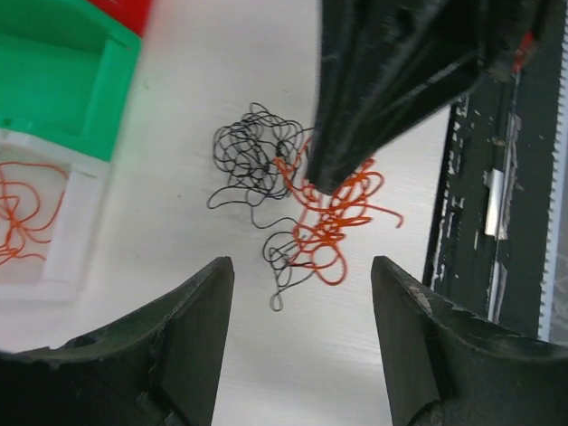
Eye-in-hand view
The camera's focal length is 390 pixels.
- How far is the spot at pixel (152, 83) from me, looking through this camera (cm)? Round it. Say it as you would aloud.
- thirty-nine centimetres
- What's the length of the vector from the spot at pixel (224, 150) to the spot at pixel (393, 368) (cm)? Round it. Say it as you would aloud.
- thirty-one centimetres
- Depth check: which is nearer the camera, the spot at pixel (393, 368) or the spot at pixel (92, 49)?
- the spot at pixel (393, 368)
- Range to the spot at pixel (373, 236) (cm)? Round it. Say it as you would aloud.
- thirty-eight centimetres
